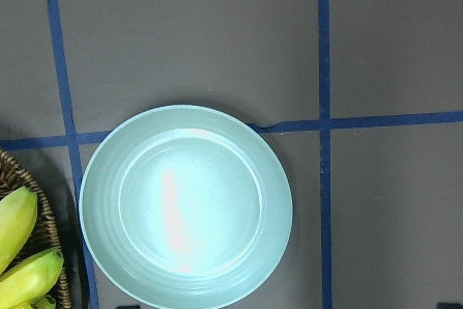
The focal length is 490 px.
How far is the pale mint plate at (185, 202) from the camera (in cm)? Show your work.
Physical size ≈ 20.1 cm
Opposite edges: (82, 182), (289, 234)
Size in the image = √((289 − 82)² + (234 − 182)²) = 213 px
Depth = focal length × physical size ÷ size in the image = 490 × 20.1 ÷ 213 = 46.2 cm
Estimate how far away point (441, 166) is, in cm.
46.6
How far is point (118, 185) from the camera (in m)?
0.467
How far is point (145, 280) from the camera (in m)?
0.480
